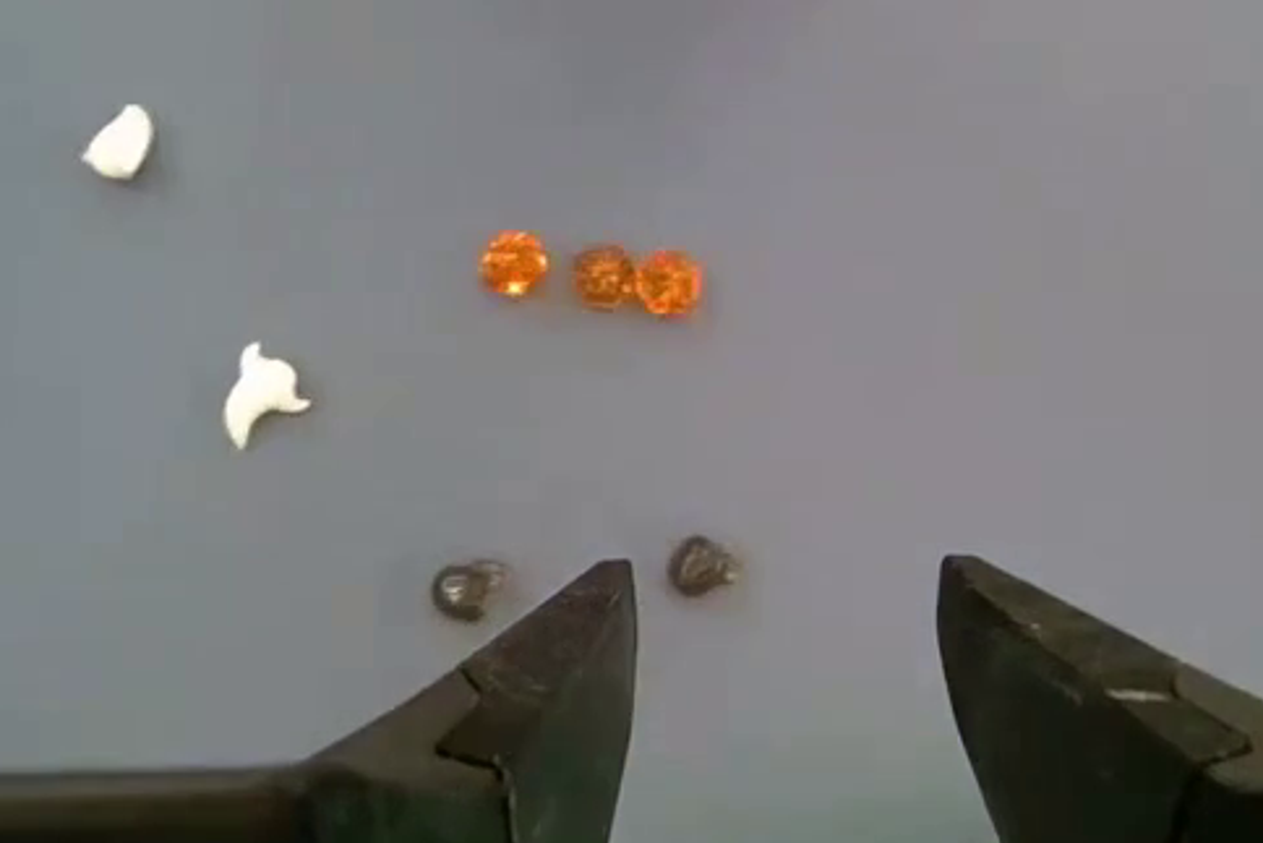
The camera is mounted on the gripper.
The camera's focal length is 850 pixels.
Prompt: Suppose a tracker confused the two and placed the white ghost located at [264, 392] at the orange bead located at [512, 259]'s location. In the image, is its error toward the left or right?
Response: right

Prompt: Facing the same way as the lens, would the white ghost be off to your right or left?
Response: left

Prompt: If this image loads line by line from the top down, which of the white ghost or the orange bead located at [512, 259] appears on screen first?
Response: the orange bead

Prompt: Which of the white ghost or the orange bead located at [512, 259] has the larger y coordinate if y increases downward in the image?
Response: the white ghost

